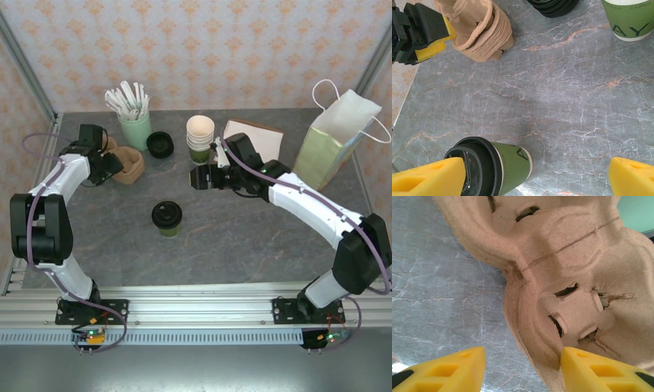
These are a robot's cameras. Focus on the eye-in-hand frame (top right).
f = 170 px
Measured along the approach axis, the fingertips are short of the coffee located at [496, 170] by 7.1cm.
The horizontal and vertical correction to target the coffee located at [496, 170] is 4.4cm to the left and 8.3cm down.
